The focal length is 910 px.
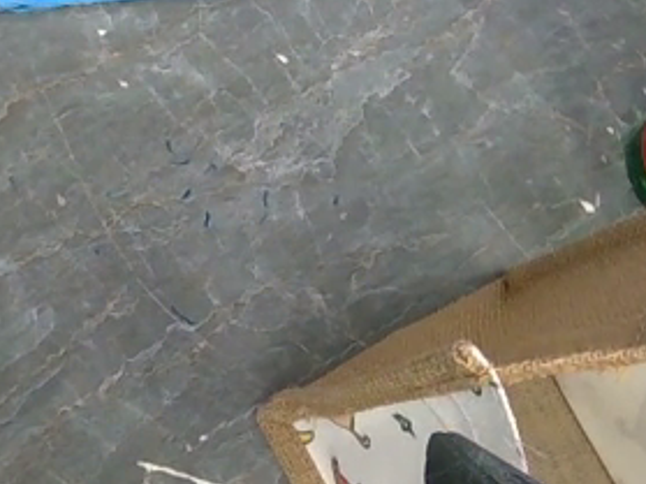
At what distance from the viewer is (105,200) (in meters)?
0.36

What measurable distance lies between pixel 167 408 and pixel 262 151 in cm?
11.8

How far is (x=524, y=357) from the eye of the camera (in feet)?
0.83

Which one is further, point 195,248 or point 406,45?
point 406,45

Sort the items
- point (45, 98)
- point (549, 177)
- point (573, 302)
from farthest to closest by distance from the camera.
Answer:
point (549, 177) > point (45, 98) > point (573, 302)

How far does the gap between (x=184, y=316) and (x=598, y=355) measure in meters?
0.18

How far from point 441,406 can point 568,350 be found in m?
0.05

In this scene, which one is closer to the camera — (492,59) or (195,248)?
(195,248)

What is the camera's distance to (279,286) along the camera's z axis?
38.1 cm

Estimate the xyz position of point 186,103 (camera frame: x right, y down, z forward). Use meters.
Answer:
(-0.059, -0.059, 0.387)

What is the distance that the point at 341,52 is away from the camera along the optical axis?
0.42 m

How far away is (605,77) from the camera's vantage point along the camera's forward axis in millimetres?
468

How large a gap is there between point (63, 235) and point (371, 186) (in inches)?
5.38

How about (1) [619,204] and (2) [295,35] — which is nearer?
(2) [295,35]

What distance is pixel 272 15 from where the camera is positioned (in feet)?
1.35

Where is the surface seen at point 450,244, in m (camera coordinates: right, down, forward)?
(0.055, 0.002, 0.415)

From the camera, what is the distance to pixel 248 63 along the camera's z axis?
40.2 cm

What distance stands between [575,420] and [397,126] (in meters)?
0.15

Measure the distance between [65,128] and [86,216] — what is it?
3.8cm

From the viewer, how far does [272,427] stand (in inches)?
14.09

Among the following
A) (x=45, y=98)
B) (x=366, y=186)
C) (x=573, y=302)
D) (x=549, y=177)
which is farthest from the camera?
(x=549, y=177)

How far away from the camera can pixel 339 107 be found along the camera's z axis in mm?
413

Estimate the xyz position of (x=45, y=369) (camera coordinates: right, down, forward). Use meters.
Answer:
(-0.107, 0.049, 0.338)
